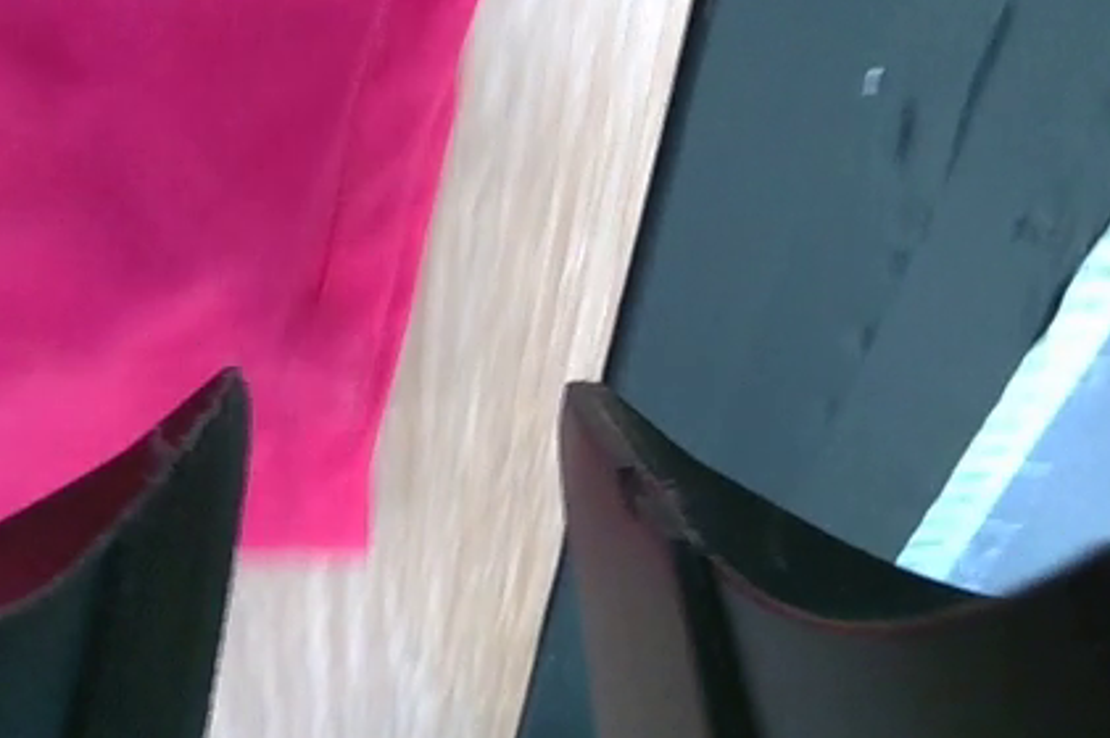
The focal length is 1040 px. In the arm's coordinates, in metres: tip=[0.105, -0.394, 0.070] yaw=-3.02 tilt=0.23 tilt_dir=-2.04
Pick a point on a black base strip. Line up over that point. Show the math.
Black base strip: pixel (908, 104)
Going straight down, the gripper lands at: (373, 172)
Error right in the image ≈ 0.106 m
Error up in the image ≈ 0.006 m
Image right, in the arm's axes = (cos(yaw), sin(yaw)) = (cos(-3.02), sin(-3.02)) = (-0.993, -0.121)
Image up, in the arm's axes = (-sin(yaw), cos(yaw)) = (0.121, -0.993)
Move = error right × image right + error up × image up = 0.106 × (-0.993, -0.121) + 0.006 × (0.121, -0.993) = (-0.105, -0.019) m
Target = tip + move = (0.105, -0.394) + (-0.105, -0.019) = (0.000, -0.413) m
Length of the move = √((-0.105)² + (-0.019)²) = 0.107 m
Lined up already (within 0.02 m)? 0.107 ≥ 0.02, so no
